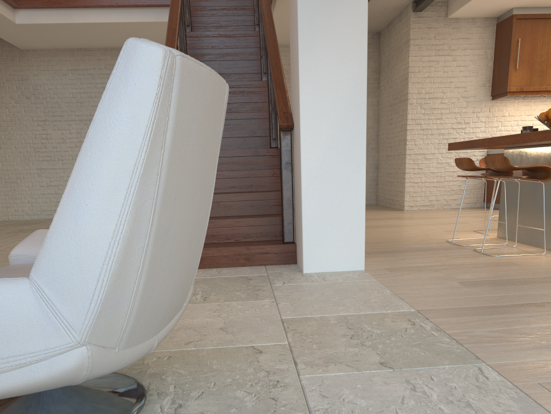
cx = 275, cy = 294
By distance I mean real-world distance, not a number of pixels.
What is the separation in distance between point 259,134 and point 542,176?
252 centimetres

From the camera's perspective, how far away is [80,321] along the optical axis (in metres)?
1.01

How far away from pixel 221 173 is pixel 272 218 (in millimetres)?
739

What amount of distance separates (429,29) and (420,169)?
2009mm

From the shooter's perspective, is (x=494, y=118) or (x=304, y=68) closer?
(x=304, y=68)

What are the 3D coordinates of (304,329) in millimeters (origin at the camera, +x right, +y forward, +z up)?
(134, 2183, -160)

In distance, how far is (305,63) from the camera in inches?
118

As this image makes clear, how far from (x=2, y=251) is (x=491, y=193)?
271 inches

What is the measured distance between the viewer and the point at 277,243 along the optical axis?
145 inches

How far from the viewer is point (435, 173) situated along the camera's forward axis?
7.54 metres

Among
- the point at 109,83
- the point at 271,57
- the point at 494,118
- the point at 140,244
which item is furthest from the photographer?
the point at 494,118

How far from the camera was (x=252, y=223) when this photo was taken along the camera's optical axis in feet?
12.6

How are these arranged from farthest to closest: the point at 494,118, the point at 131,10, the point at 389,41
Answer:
the point at 389,41
the point at 494,118
the point at 131,10

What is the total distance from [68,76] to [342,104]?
22.8ft

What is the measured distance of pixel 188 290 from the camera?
1481 millimetres

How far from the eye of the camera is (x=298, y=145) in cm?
321

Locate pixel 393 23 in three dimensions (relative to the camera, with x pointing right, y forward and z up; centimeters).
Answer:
(193, 769, 443)

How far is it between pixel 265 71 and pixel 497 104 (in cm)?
426

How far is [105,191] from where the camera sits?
3.20 feet

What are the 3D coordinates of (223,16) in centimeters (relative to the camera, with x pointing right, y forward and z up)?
(-70, 634, 375)

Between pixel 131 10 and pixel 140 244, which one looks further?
pixel 131 10

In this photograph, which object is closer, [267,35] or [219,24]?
[267,35]

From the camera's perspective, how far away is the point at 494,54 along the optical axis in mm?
7149
